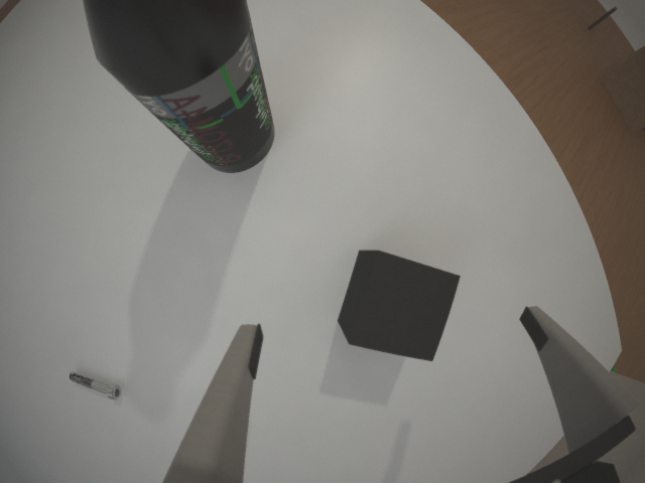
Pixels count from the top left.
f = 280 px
What is the depth value of the bolt at 98,385?
(a) 9 inches
(b) 6 inches
b

Can you measure the cube at 396,305 to point 94,337?
(a) 8 inches
(b) 16 inches
a

Which is closer to where the photo was taken from, the cube at 396,305 or the bottle at 190,72?
(a) the cube
(b) the bottle
b

